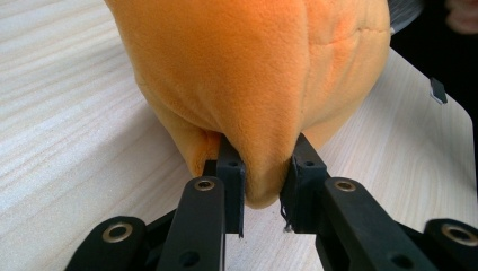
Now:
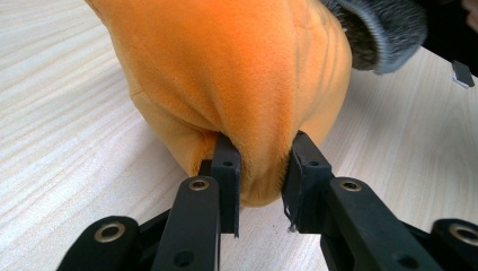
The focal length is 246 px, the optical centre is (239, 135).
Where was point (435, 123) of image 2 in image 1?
[414, 132]
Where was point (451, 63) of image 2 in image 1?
[430, 80]
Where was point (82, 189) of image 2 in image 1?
[86, 159]
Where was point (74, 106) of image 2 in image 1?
[77, 72]
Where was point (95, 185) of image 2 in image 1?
[99, 157]
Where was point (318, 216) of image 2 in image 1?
on the gripper
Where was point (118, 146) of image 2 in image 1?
[124, 119]
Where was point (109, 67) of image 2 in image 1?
[115, 36]
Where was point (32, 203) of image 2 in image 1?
[31, 169]
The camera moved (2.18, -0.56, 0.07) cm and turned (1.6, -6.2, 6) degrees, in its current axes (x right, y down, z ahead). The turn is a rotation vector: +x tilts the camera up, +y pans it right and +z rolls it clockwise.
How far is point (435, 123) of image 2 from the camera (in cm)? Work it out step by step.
In image 1: (414, 132)
Lens distortion: small
With the camera's turn undone = (414, 132) rotated by (-1.6, 6.2, -6) degrees = (456, 118)
Parallax in x = 456 − 435 = 21 px
Pixels from centre = 456 − 239 = 217 px
Depth = (focal length × move right − pixels from centre × move ahead) ÷ parallax = (246 × 2.18 − 217 × 0.07) ÷ 21 = (536.28 − 15.19) ÷ 21 = 521.09 ÷ 21 = 24.8 cm
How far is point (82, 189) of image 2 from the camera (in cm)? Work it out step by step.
In image 1: (86, 159)
Lens distortion: small
With the camera's turn undone = (86, 159) rotated by (-1.6, 6.2, -6) degrees = (124, 178)
Parallax in x = 124 − 82 = 42 px
Pixels from centre = 124 − 239 = -115 px
Depth = (focal length × move right − pixels from centre × move ahead) ÷ parallax = (246 × 2.18 − (-115) × 0.07) ÷ 42 = (536.28 − (-8.05)) ÷ 42 = 544.33 ÷ 42 = 13.0 cm
